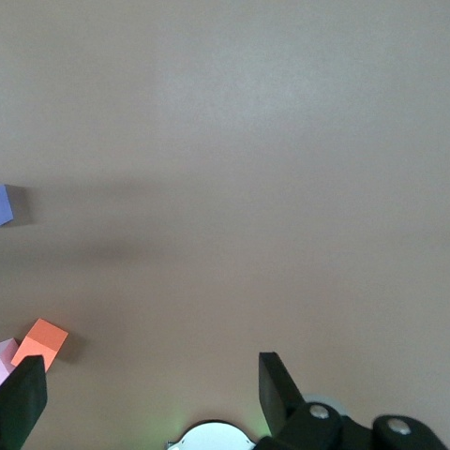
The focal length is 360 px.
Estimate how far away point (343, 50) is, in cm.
52.1
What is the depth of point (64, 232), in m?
0.61
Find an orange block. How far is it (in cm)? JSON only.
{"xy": [45, 339], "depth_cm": 61.2}
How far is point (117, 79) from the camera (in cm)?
54.4
